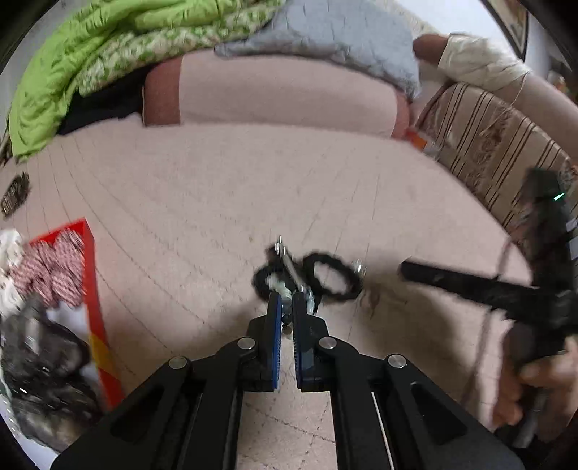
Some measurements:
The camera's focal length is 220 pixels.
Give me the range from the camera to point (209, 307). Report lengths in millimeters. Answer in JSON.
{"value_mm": 160}
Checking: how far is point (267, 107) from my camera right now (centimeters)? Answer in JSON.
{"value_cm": 47.3}
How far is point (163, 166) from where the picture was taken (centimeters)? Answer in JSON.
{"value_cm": 27.3}
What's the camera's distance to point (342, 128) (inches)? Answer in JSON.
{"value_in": 22.3}
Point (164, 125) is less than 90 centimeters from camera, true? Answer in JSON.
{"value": true}
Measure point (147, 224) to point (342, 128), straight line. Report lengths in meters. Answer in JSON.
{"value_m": 0.571}
